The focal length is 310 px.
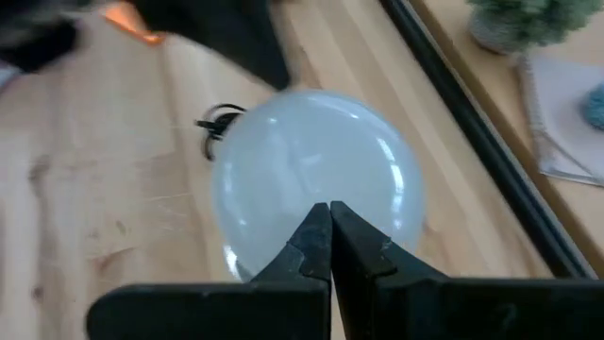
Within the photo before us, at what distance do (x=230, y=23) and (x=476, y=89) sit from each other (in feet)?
1.25

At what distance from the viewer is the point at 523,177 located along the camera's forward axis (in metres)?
0.33

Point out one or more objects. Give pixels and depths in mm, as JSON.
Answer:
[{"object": "dome", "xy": [316, 179], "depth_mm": 138}]

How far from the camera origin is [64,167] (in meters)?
0.28

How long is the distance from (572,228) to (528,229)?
6.8cm

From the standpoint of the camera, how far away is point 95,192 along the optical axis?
0.28 meters

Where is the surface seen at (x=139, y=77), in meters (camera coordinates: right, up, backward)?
(-0.180, 0.098, -0.332)

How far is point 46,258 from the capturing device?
9.83 inches

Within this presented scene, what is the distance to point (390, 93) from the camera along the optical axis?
1.217ft

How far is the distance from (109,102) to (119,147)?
5.6 cm

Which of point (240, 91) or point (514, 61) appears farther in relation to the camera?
point (514, 61)

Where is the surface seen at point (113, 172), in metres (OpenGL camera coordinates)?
(-0.179, -0.004, -0.286)

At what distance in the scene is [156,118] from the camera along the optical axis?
0.32m

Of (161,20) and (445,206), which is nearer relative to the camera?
(161,20)

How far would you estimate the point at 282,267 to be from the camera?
6.3 centimetres

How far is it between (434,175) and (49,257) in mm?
363

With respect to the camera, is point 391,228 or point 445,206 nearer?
point 391,228

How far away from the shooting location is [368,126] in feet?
0.49
